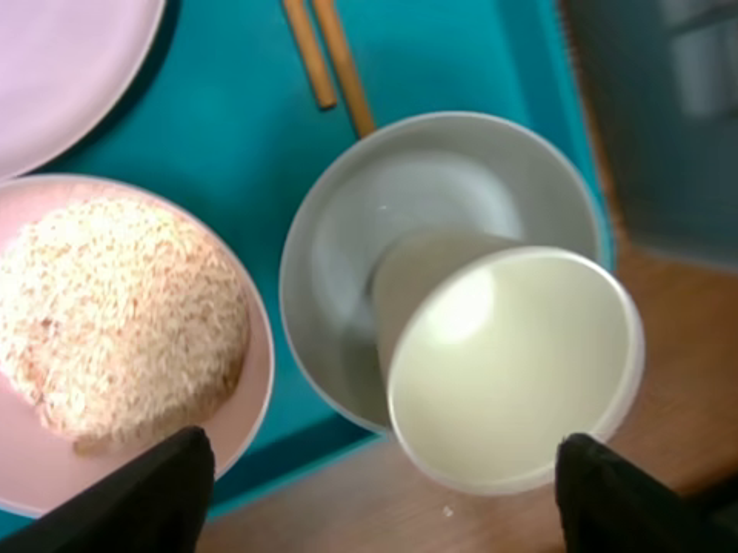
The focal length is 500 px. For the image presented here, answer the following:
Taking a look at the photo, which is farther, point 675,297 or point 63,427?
point 675,297

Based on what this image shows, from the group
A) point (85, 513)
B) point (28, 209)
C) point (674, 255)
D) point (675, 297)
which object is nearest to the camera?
point (85, 513)

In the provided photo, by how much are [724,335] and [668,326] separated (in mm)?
37

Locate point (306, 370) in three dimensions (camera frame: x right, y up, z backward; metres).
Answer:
(-0.021, -0.033, -0.175)

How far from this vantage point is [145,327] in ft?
0.64

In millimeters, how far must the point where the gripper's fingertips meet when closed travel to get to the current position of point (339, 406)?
89

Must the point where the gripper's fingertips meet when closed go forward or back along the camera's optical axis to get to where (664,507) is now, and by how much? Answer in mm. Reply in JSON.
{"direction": "back", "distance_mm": 30}

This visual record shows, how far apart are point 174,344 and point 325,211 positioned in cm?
8.0

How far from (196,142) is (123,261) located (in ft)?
0.17

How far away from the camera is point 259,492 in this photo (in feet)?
0.73

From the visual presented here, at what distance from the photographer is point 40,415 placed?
0.20 m

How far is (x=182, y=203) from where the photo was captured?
0.20 metres

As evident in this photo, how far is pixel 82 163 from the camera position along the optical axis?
0.630 ft

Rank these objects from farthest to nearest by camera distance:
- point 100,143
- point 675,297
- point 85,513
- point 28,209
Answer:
point 675,297 → point 100,143 → point 28,209 → point 85,513

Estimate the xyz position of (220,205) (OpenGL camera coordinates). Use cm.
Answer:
(-5.9, 2.9, -20.3)

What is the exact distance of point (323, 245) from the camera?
19.7 centimetres

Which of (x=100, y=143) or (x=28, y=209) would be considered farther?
(x=100, y=143)

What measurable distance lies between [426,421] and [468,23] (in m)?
0.15

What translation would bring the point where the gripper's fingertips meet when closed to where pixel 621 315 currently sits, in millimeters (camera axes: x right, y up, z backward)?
(72, 22, -49)

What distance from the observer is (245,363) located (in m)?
0.20

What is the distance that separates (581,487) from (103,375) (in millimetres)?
179

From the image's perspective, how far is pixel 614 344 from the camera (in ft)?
0.49

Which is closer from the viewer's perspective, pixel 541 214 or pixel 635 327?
pixel 635 327

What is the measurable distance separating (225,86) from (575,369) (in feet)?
0.53

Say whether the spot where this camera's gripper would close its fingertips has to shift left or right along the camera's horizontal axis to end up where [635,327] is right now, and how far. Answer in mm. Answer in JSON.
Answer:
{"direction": "right", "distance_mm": 77}

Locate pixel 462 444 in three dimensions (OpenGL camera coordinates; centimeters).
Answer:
(2.9, -5.2, -15.3)

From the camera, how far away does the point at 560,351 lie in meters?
0.16
